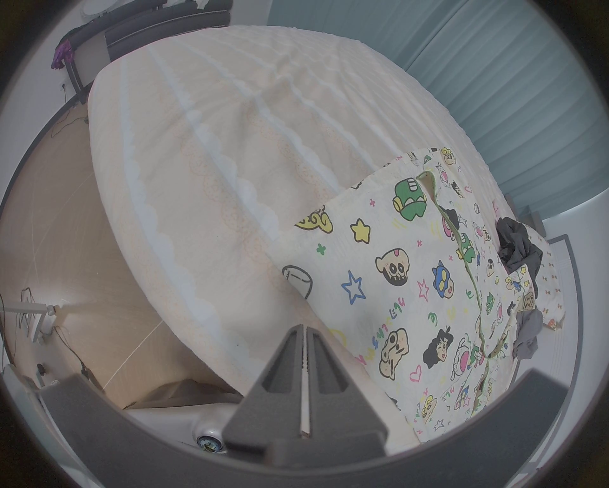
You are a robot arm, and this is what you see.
depth from camera for the surface at (226,275)
I need it in millimetres. Return JSON. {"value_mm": 107}
farther from camera: the surface at (182,257) or the surface at (380,196)? Return JSON. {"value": "surface at (380,196)"}
Which is nearer in depth, the surface at (437,325) or the surface at (256,304)? Return JSON. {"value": "surface at (256,304)"}
Judge whether the surface at (324,245) lies more than 200 mm away from the camera. Return JSON. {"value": false}
